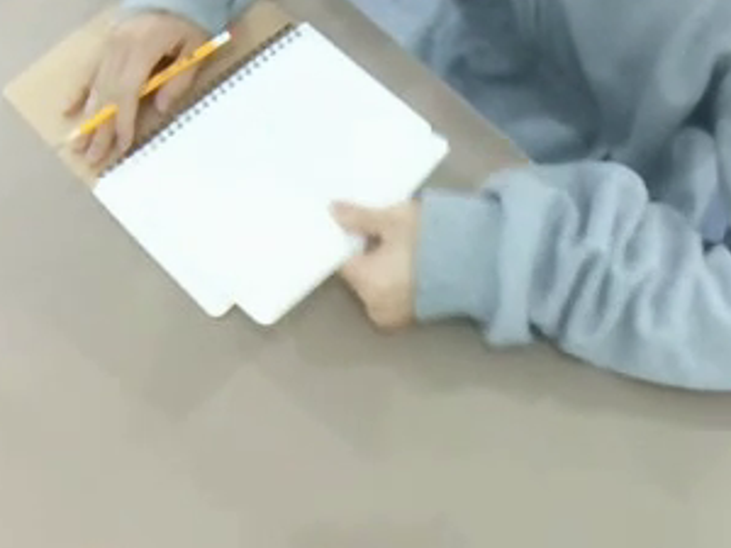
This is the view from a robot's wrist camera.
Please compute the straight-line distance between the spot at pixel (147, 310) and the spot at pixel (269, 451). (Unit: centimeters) I get 13.2cm.
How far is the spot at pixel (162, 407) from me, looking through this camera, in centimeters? Somewhere near 57.2cm.
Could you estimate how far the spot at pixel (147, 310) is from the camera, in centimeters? Approximately 60.0cm.
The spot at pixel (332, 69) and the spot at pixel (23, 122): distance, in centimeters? About 24.7cm apart.
